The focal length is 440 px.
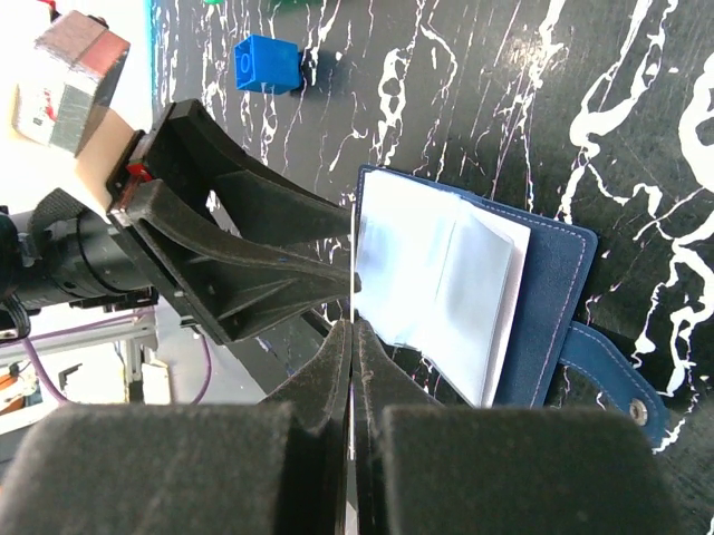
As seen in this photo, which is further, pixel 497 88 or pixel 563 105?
pixel 497 88

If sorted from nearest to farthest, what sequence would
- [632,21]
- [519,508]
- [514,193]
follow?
1. [519,508]
2. [632,21]
3. [514,193]

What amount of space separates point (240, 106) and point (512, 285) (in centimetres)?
35.1

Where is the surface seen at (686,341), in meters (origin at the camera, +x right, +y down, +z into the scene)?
(0.125, 0.026, 0.164)

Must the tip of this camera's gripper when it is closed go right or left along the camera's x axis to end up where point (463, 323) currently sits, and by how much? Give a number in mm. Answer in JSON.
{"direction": "right", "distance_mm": 56}

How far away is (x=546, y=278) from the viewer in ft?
0.644

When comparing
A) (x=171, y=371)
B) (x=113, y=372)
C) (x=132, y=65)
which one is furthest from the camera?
(x=113, y=372)

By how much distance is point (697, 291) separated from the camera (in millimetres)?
159

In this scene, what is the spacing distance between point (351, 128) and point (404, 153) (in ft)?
0.183

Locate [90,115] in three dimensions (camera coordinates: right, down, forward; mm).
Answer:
(-106, -62, 172)

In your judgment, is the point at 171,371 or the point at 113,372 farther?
the point at 113,372

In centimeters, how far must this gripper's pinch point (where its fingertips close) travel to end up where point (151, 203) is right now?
10.1

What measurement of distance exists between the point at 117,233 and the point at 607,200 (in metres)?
0.211

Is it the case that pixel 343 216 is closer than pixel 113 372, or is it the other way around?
pixel 343 216

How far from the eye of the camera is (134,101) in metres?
0.700

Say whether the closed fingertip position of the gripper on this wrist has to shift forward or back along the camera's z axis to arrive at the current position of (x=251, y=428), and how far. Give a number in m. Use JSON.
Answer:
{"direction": "back", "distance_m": 0.116}

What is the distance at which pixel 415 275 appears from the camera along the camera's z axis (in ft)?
0.847

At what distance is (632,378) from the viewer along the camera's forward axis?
176 millimetres

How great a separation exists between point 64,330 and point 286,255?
2.415ft

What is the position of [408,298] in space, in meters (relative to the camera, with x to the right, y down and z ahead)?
(0.031, 0.016, 0.264)

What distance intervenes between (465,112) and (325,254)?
0.526ft

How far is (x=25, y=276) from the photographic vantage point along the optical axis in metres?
0.229

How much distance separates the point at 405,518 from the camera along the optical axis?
0.030m

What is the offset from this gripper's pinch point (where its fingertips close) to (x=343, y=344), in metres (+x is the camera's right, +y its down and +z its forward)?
(-0.002, 0.000, -0.032)

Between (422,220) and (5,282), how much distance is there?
0.214m

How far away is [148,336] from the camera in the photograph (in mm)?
863

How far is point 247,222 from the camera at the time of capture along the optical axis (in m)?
0.273
